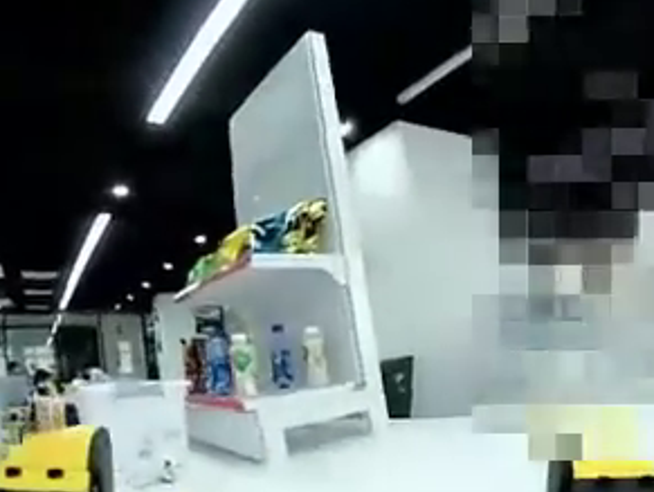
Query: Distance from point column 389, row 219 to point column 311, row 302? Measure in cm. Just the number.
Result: 197.4
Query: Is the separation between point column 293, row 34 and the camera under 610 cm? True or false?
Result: True.
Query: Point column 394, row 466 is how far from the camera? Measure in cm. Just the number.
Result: 91.7
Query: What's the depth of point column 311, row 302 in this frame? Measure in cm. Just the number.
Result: 146.1
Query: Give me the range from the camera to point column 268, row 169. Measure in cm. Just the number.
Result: 179.6
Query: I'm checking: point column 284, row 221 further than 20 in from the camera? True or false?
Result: True.
